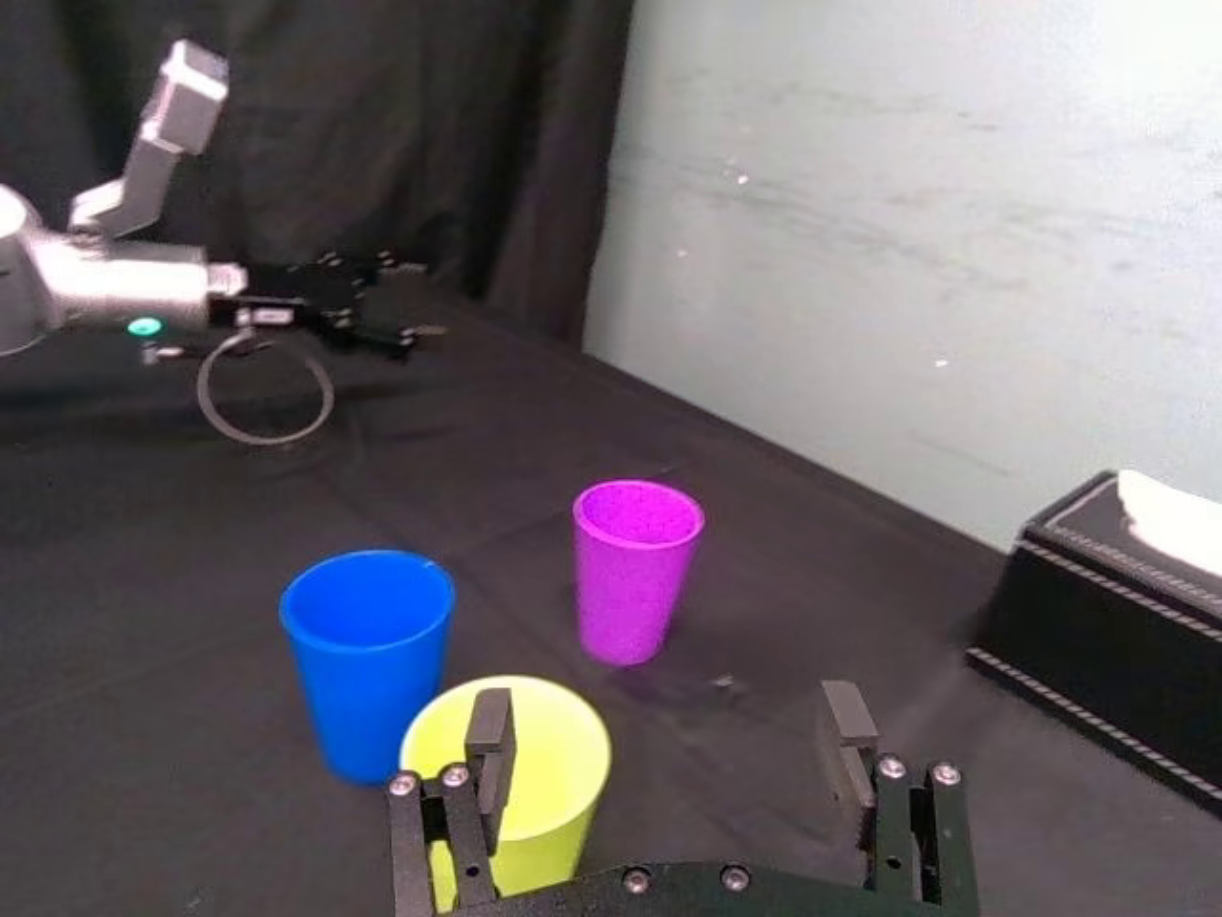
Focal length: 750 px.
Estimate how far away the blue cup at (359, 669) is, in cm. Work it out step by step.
Real size ≈ 5.7 cm
Endpoints: (300, 687), (447, 643)
Size in pixels = √((447 − 300)² + (687 − 643)²) = 153 px
Distance from the camera = focal length × real size / size in pixels = 750 × 5.7 / 153 = 27.9 cm
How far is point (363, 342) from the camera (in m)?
0.510
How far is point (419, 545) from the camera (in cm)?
47.1
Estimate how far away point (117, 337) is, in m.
0.714
